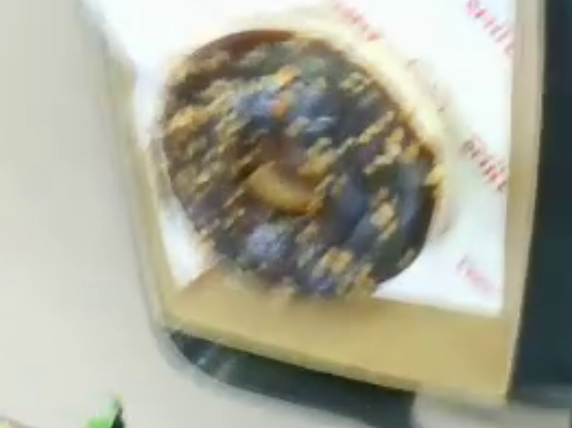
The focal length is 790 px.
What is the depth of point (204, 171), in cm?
24.1
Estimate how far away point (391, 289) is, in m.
0.246
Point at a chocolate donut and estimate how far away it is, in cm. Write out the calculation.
Pixel: (304, 175)
Opposite edges: (192, 55), (398, 272)
Span in pixels = √((398 − 192)² + (272 − 55)²) = 299 px
True span ≈ 8.8 cm
Depth = focal length × true span ÷ span in pixels = 790 × 8.8 ÷ 299 = 23.3 cm
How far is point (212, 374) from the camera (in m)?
0.299
